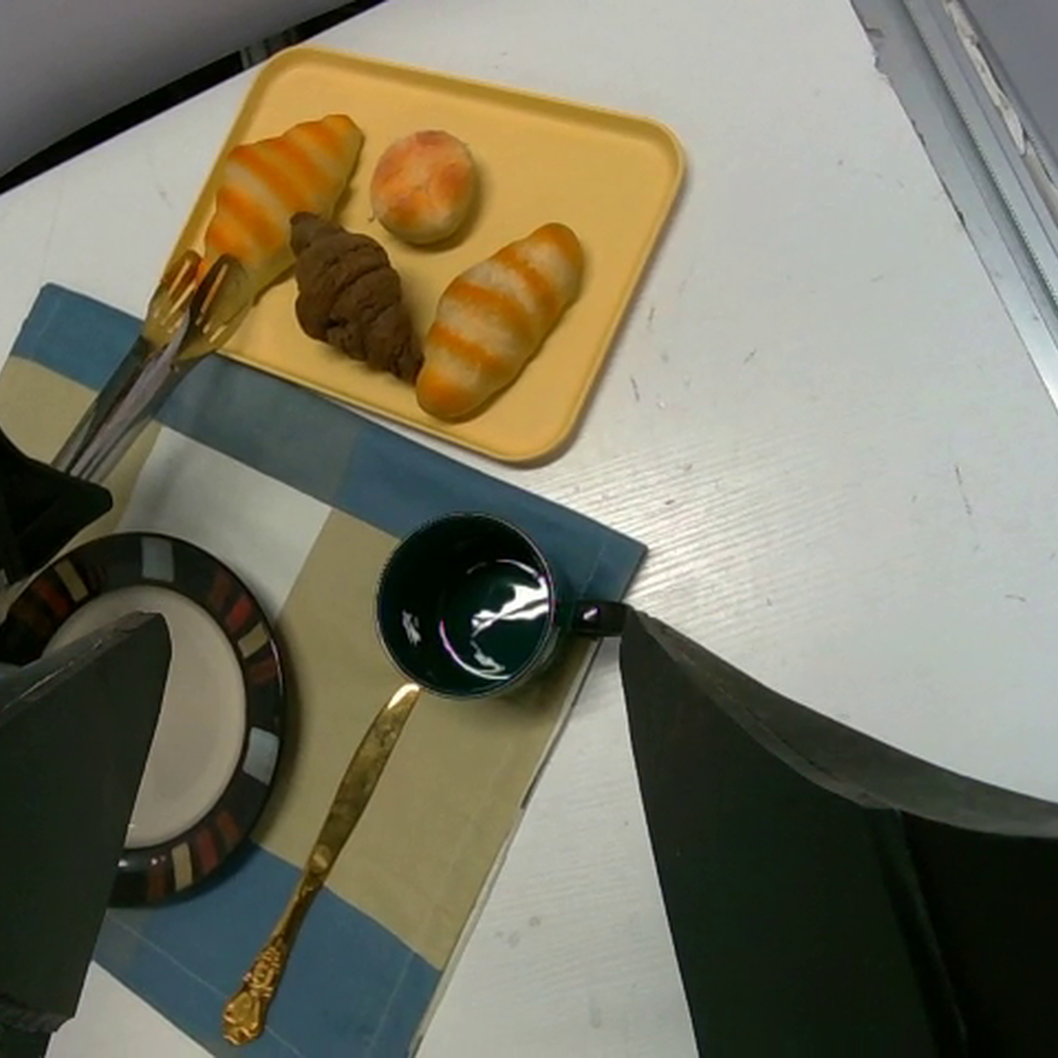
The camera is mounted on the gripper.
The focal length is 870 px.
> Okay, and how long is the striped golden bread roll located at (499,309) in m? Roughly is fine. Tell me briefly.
Probably 0.13 meters.
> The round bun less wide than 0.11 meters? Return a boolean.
True
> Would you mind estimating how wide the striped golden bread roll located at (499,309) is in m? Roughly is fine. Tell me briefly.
Best guess: 0.06 meters.
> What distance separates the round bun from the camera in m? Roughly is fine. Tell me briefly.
Depth: 0.51 meters.
